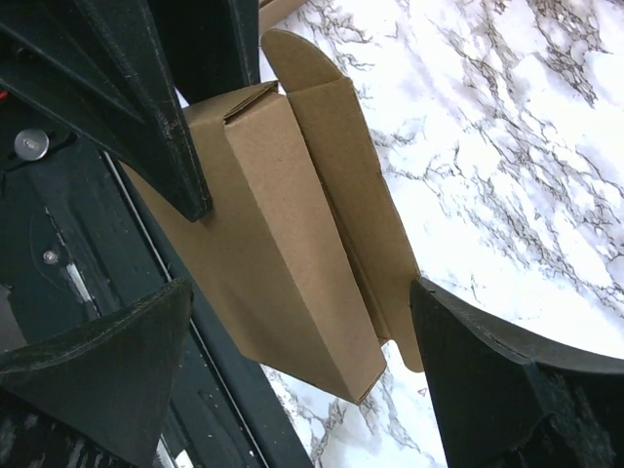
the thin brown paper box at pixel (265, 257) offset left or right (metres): left: 0.01
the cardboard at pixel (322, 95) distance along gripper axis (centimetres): 2
